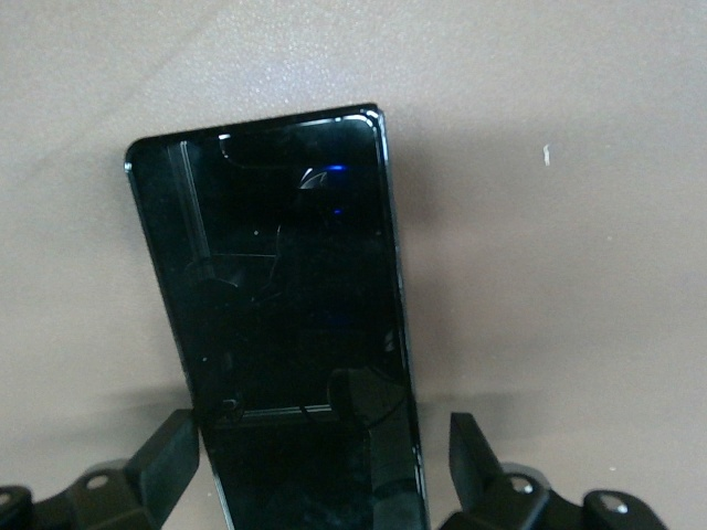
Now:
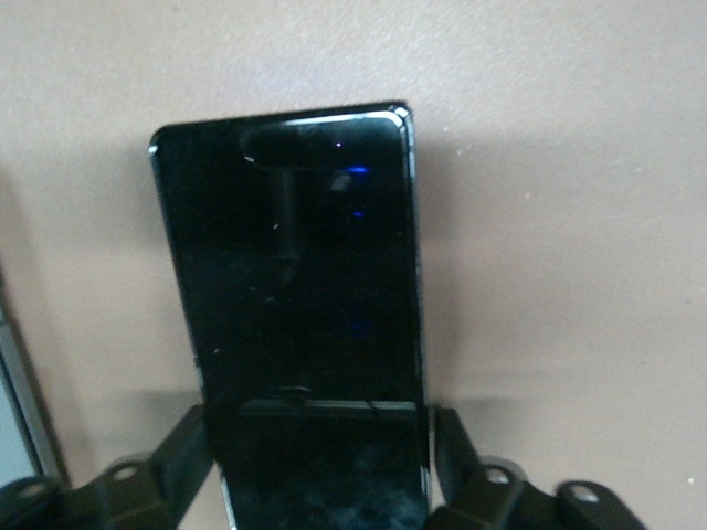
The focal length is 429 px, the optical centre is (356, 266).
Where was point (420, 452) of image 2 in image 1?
moved
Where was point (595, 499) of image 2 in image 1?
on the gripper
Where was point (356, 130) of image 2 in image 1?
moved
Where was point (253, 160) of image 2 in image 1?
moved
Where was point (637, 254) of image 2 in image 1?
out of view
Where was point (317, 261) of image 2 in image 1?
moved
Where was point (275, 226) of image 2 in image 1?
moved
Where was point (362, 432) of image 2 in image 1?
moved
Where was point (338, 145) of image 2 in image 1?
moved
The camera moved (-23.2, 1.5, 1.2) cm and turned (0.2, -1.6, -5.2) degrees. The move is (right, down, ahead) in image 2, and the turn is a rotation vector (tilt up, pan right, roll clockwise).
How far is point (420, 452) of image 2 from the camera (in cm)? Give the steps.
Match in image 1: it moved, so can't triangulate
Depth ≈ 13.8 cm
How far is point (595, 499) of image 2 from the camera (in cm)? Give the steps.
Match in image 1: it moves with the camera, so can't triangulate
Depth ≈ 9.6 cm
